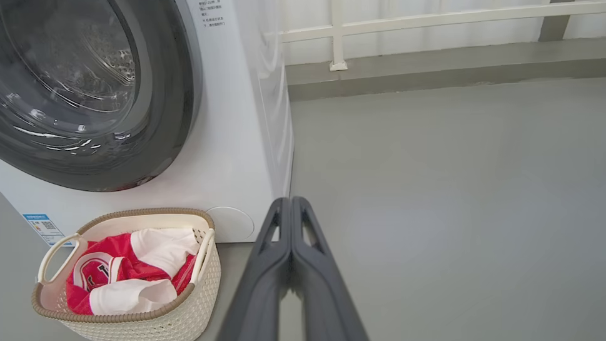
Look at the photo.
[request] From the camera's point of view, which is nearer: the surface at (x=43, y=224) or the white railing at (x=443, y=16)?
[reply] the surface at (x=43, y=224)
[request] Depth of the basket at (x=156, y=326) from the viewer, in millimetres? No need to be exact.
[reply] 452 mm
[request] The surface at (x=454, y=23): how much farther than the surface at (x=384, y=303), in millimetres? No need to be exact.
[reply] 724 mm
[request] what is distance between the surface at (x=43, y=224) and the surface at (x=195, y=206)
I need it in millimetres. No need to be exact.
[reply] 397 mm
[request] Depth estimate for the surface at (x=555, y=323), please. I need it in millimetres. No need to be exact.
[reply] 508 mm
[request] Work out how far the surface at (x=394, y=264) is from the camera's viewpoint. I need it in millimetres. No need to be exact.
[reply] 632 mm
